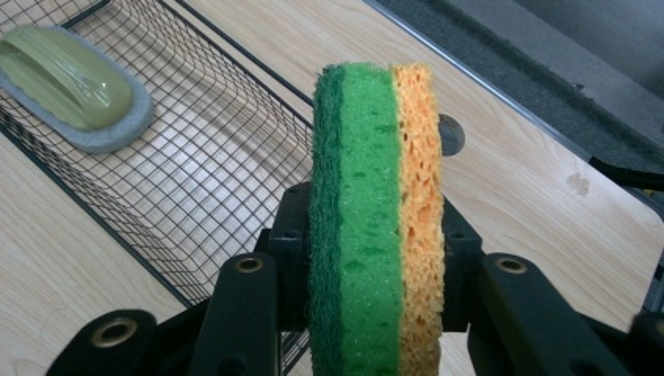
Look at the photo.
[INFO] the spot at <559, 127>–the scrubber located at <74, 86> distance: 129.1 cm
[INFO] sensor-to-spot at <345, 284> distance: 6.6 cm
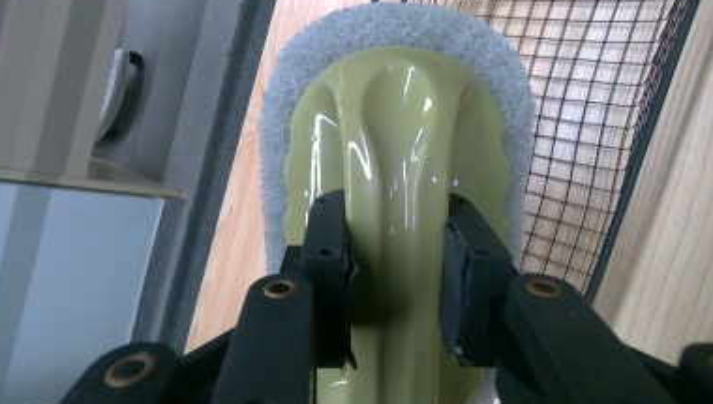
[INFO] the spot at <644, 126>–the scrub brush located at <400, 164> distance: 14.6 cm
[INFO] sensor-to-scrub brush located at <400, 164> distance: 8.6 cm
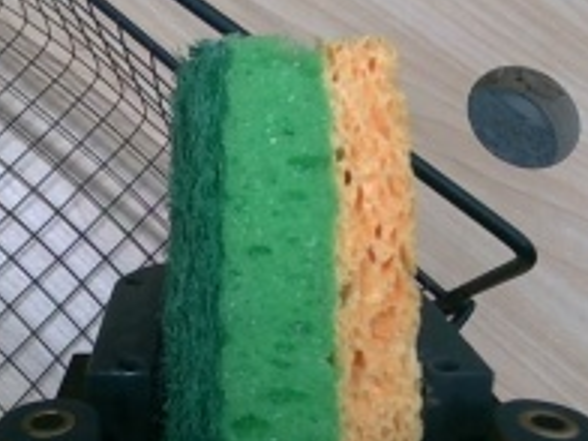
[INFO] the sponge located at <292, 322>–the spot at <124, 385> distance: 2.2 cm
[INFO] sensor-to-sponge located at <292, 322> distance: 6.8 cm
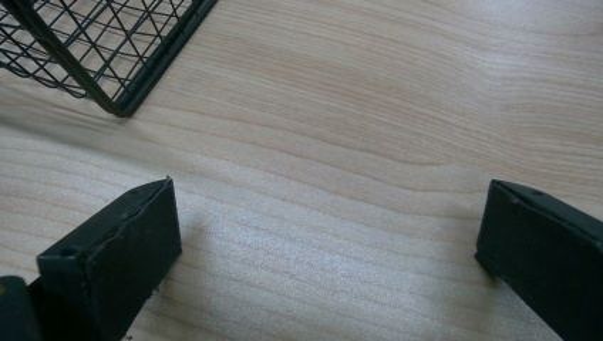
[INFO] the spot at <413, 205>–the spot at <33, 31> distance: 12.0 cm
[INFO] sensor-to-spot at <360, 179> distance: 10.7 cm
